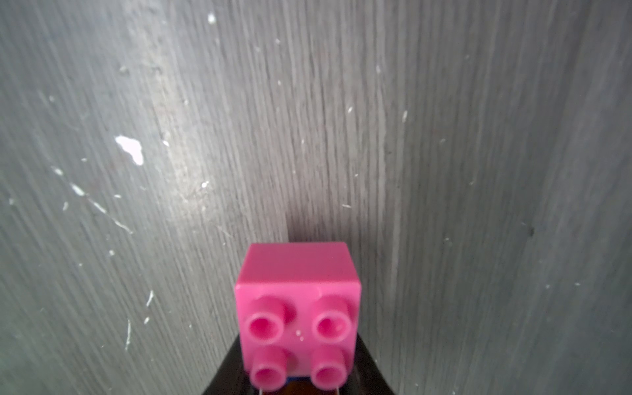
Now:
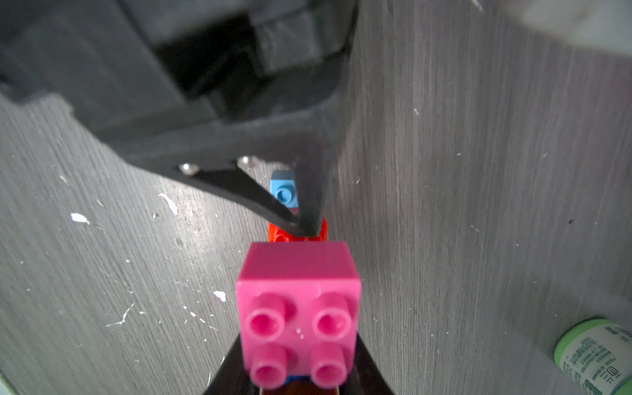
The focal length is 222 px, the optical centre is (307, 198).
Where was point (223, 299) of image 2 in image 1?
[130, 151]
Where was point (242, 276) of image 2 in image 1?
moved
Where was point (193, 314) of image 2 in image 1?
[70, 182]
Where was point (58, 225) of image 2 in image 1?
out of view
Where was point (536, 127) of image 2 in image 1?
out of view
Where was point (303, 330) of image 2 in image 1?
moved
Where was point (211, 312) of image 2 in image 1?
[108, 182]
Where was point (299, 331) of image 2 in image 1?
moved
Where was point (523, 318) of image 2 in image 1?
out of view
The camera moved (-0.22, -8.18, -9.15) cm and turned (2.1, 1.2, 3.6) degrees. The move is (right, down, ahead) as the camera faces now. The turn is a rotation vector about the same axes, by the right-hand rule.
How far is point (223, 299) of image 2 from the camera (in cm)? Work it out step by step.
Same point in image 1: (130, 151)
Lens distortion: small, but non-square pixels can throw off triangulation
Depth by eye ≈ 17.1 cm
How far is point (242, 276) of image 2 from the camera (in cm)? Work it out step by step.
Same point in image 1: it moved, so can't triangulate
Depth by eye ≈ 5.7 cm
